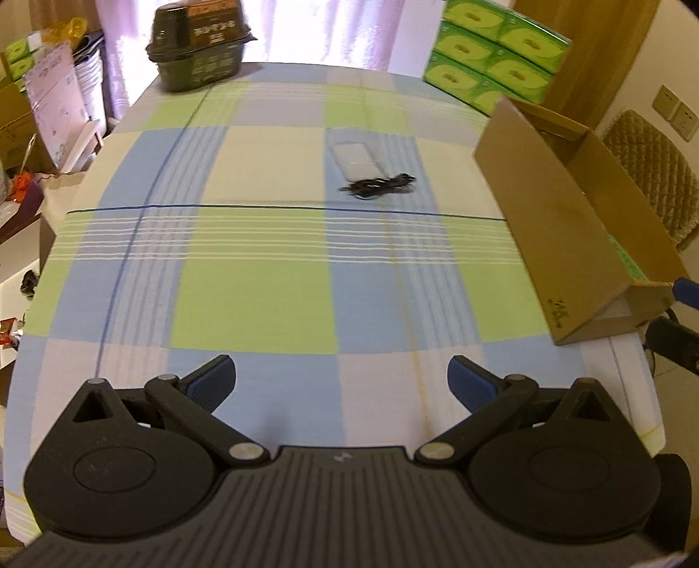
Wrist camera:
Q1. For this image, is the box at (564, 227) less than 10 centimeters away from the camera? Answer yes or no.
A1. No

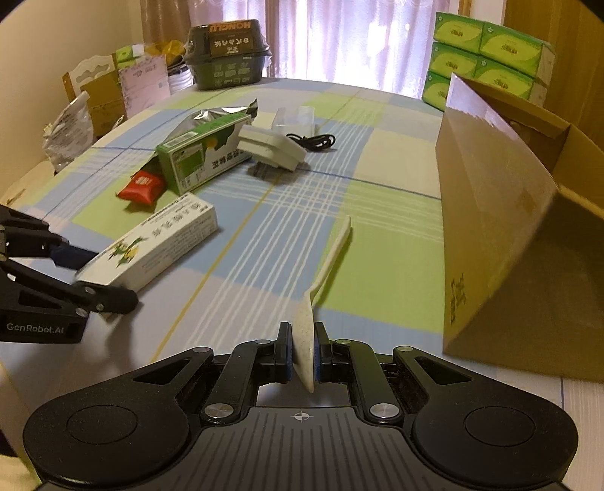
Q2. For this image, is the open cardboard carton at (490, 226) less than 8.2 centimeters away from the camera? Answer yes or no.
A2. No

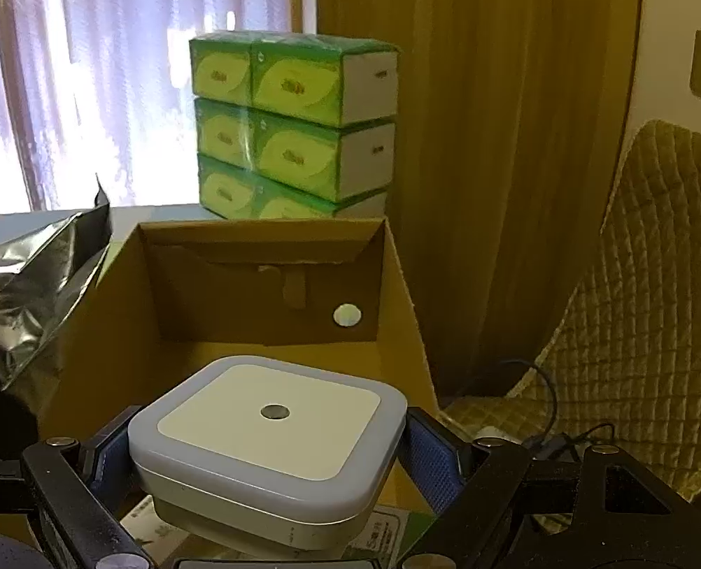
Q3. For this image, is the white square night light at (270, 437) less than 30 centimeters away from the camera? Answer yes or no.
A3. Yes

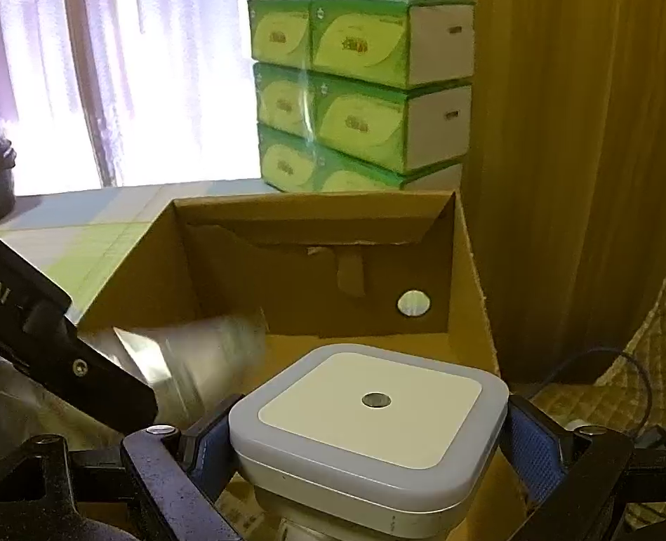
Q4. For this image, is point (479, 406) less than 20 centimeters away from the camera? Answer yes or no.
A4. Yes

